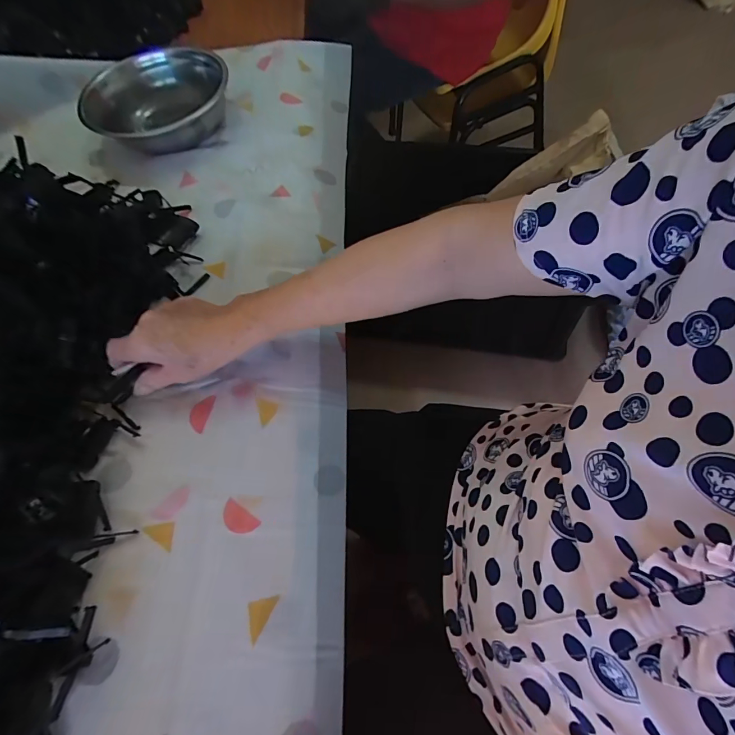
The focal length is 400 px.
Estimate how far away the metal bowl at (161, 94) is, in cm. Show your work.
Edge pixels: (77, 101), (225, 101)
Real size ≈ 21.7 cm
Size in the image = 225 - 77 = 148 px
Depth = focal length × real size / size in the image = 400 × 21.7 / 148 = 58.6 cm
